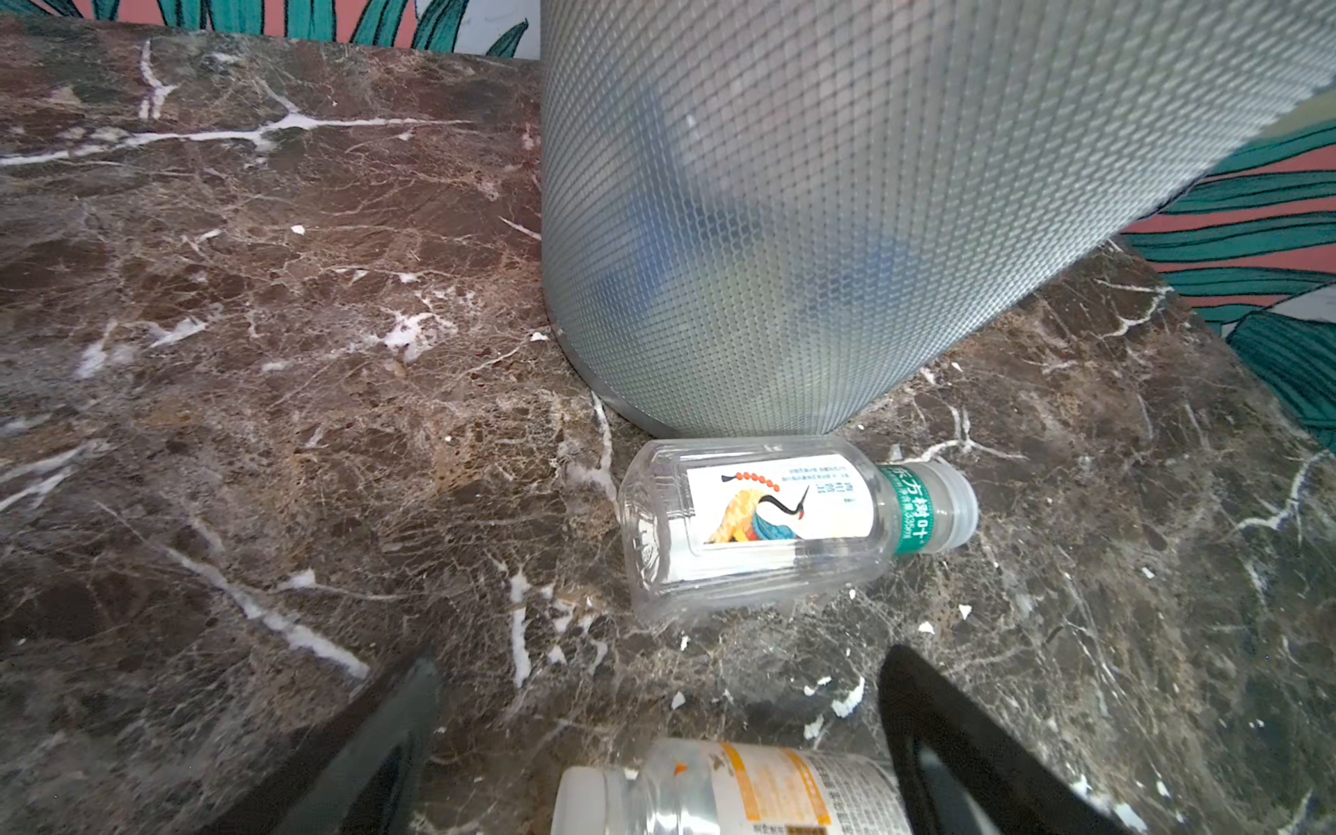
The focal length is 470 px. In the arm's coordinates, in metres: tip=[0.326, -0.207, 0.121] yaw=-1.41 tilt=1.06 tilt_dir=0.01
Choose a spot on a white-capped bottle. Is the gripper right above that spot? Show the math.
White-capped bottle: at (753, 520)
Spot straight below the gripper: (578, 701)
Gap right in the image ≈ 0.050 m
Gap up in the image ≈ 0.051 m
Image right, in the arm's axes = (cos(yaw), sin(yaw)) = (cos(-1.41), sin(-1.41)) = (0.160, -0.987)
Image up, in the arm's axes = (-sin(yaw), cos(yaw)) = (0.987, 0.160)
Move = gap right * image right + gap up * image up = 0.050 * (0.160, -0.987) + 0.051 * (0.987, 0.160) = (0.058, -0.041) m
New position = tip + move = (0.326, -0.207) + (0.058, -0.041) = (0.384, -0.248) m
Length of the move = sqrt(0.058^2 + (-0.041)^2) = 0.071 m
Lined up (within 0.02 m)? 0.071 >= 0.02, so no
